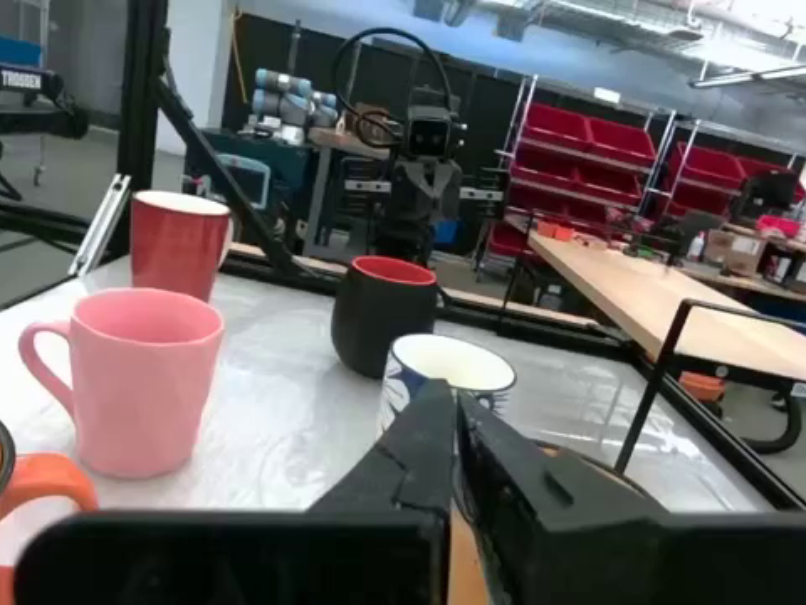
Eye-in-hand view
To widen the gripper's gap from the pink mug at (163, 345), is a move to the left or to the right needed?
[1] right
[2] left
[1]
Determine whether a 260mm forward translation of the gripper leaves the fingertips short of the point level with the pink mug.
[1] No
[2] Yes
[1]
